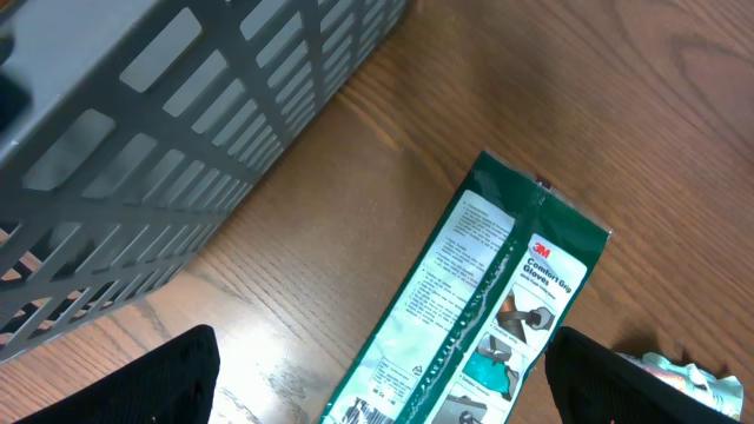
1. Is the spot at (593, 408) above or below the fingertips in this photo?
below
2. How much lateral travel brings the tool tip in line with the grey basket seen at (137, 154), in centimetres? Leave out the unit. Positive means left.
8
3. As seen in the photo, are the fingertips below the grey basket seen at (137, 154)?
yes
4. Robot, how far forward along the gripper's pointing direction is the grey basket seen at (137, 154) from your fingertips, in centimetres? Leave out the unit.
5
